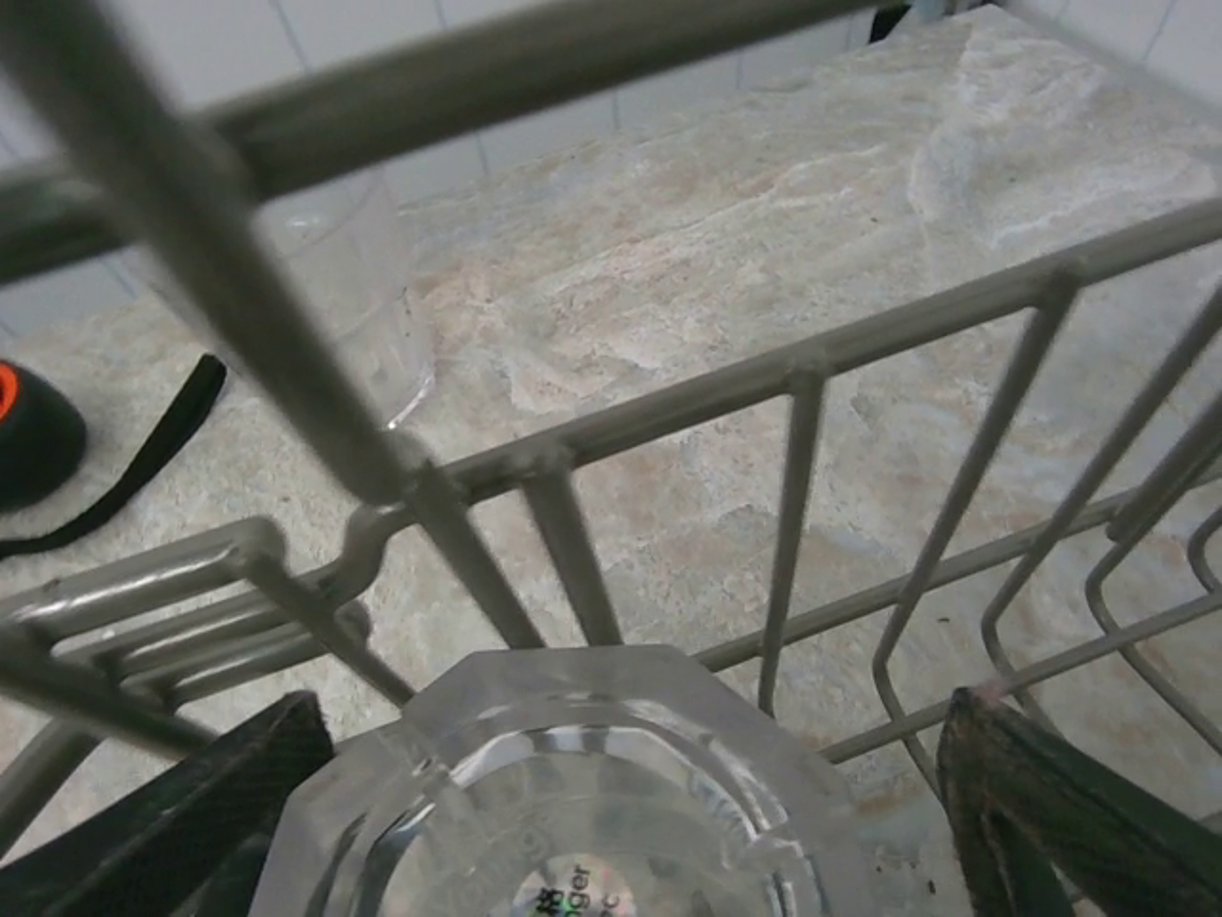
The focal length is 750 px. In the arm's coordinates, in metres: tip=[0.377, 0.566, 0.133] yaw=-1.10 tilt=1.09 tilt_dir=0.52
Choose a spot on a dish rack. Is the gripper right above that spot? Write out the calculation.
Dish rack: at (172, 186)
Where the gripper would land: (634, 732)
Gap right in the image ≈ -0.015 m
Gap up in the image ≈ 0.002 m
Image right, in the arm's axes = (cos(yaw), sin(yaw)) = (cos(-1.10), sin(-1.10)) = (0.454, -0.891)
Image up, in the arm's axes = (-sin(yaw), cos(yaw)) = (0.891, 0.454)
Move = gap right × image right + gap up × image up = -0.015 × (0.454, -0.891) + 0.002 × (0.891, 0.454) = (-0.005, 0.014) m
New position = tip + move = (0.377, 0.566) + (-0.005, 0.014) = (0.372, 0.580) m
Distance to move = √((-0.005)² + 0.014²) = 0.015 m
Lined up (within 0.02 m)? 0.015 < 0.02, so yes
